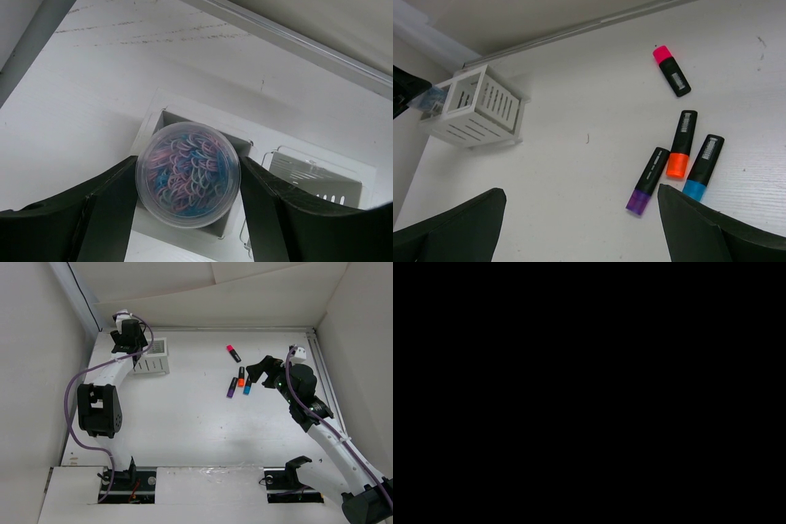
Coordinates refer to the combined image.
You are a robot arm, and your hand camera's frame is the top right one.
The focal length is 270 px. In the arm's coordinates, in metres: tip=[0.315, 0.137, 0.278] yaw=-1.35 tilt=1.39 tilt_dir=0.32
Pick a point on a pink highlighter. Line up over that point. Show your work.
Pink highlighter: pixel (671, 69)
Going straight down, the gripper lands at: (683, 251)
Gap right in the picture ≈ 0.036 m, ignoring height (the point only appears left of the landing spot because of the viewpoint)
Gap up in the picture ≈ 0.277 m
Picture right, in the arm's axes = (cos(yaw), sin(yaw)) = (cos(-1.35), sin(-1.35)) = (0.219, -0.976)
Picture up, in the arm's axes = (-sin(yaw), cos(yaw)) = (0.976, 0.219)
Move = gap right × picture right + gap up × picture up = 0.036 × (0.219, -0.976) + 0.277 × (0.976, 0.219) = (0.278, 0.026) m
Goal = tip + move = (0.315, 0.137) + (0.278, 0.026) = (0.593, 0.163) m
Distance to move = √(0.278² + 0.026²) = 0.279 m
Lined up before the move (within 0.02 m)? 0.279 ≥ 0.02, so no
